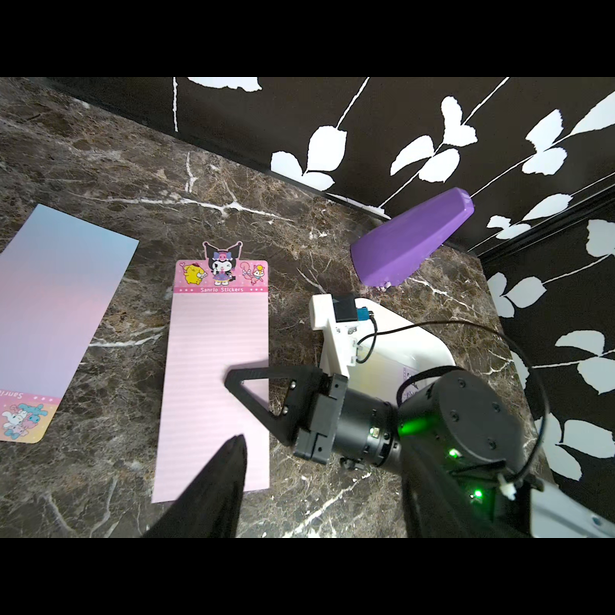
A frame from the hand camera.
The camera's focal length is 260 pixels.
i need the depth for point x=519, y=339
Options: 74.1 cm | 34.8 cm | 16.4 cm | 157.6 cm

74.1 cm

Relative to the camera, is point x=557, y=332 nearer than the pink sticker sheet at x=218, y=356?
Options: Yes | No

No

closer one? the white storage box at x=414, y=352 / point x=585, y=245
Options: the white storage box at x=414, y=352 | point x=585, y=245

the white storage box at x=414, y=352

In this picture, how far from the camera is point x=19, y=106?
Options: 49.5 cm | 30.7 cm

30.7 cm

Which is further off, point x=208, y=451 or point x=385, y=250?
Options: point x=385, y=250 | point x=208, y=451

point x=385, y=250

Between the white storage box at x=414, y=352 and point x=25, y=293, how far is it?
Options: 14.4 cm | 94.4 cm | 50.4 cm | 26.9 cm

50.4 cm

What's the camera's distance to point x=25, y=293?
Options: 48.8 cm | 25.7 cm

25.7 cm

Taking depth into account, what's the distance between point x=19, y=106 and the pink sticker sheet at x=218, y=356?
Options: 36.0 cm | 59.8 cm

36.0 cm

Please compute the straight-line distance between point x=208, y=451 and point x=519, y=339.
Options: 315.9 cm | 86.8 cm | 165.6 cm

86.8 cm

